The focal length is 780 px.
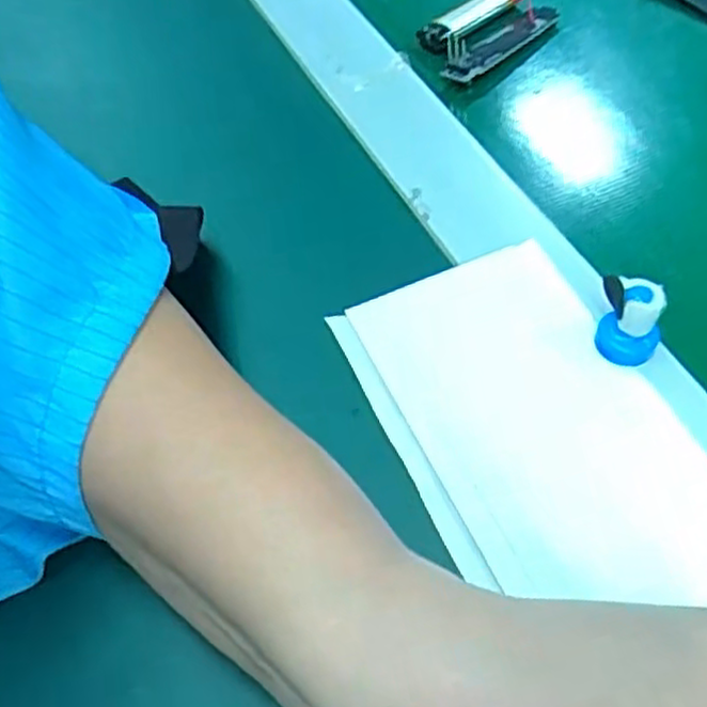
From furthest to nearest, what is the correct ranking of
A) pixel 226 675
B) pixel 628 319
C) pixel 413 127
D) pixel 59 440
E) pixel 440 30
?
pixel 440 30 → pixel 413 127 → pixel 628 319 → pixel 226 675 → pixel 59 440

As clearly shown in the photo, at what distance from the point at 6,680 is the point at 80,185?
5.49 inches

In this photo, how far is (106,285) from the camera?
194 mm

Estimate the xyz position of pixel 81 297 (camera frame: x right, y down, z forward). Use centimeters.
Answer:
(-6.5, -1.3, 18.8)

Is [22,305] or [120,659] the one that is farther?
[120,659]

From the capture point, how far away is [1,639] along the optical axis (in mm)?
220

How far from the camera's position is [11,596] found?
0.727ft

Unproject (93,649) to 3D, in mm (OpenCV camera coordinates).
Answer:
(-72, 82, 213)

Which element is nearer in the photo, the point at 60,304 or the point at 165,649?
the point at 60,304

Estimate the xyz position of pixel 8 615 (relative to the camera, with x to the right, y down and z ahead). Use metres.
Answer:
(-0.099, 0.075, 0.222)

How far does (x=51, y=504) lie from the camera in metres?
0.195

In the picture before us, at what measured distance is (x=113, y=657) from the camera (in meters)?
0.210

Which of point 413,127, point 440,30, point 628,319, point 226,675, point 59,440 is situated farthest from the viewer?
point 440,30

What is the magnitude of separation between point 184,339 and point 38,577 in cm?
8.6

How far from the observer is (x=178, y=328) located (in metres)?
0.200

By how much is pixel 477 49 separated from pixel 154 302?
22.7 cm

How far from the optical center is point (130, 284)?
0.199m

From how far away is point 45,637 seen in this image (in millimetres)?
218

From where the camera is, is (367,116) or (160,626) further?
(367,116)

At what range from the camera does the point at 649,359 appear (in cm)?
24.7

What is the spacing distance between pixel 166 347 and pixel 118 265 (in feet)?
0.091
